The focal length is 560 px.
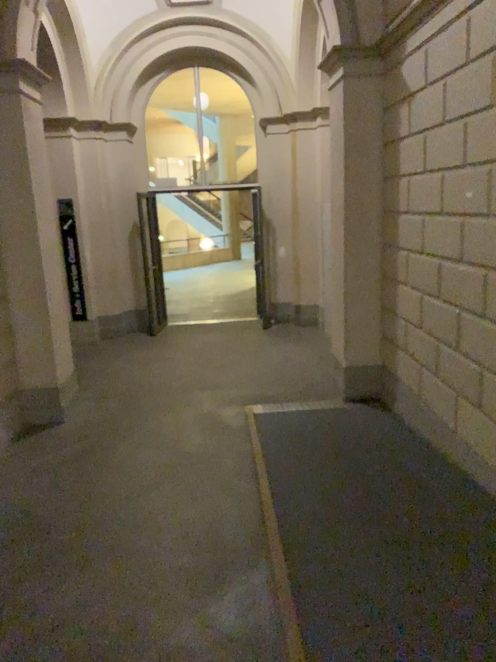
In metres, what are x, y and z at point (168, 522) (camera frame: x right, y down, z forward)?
(-0.50, 1.18, 3.41)

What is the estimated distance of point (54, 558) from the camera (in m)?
3.11

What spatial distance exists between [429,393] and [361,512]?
1.29m

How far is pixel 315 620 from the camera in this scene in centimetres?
218

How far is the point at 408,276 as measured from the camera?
14.3 feet

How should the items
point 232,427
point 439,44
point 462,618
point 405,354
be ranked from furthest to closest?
point 232,427 > point 405,354 > point 439,44 > point 462,618

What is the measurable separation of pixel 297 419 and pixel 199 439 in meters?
0.86

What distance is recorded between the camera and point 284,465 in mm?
3758

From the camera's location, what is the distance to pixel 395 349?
4996 mm

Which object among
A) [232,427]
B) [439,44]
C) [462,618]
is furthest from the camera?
[232,427]

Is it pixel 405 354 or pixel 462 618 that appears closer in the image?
pixel 462 618

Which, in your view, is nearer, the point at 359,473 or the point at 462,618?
the point at 462,618

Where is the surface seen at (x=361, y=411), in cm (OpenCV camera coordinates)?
(101, 73, 498)

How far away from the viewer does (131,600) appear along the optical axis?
109 inches

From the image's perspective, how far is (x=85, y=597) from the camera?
280 cm

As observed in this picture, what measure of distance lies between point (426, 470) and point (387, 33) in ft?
10.9

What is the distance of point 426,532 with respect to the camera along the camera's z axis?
2781 millimetres

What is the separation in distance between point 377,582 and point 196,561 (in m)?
1.07

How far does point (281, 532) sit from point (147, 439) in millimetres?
2091

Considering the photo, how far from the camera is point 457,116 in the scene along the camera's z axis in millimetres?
3262

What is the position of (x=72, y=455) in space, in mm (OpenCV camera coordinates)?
(-1395, 995, 4395)

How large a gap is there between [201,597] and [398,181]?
337 cm
